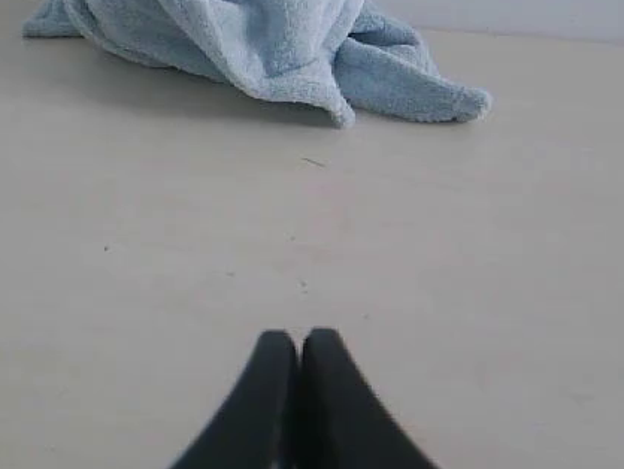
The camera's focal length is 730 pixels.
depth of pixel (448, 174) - 46.8 cm
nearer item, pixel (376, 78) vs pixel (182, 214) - pixel (182, 214)
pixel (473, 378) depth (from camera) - 34.1 cm
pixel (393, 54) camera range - 53.0 cm
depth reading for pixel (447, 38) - 63.8 cm
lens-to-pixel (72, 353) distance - 35.5 cm
